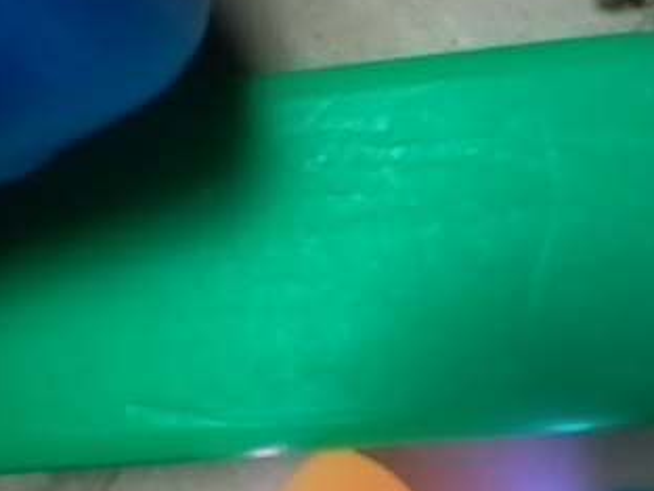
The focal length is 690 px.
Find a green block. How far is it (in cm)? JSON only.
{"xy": [443, 244], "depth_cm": 5.0}
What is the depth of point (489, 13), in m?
0.066
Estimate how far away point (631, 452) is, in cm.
6.2
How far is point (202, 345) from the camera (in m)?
0.051
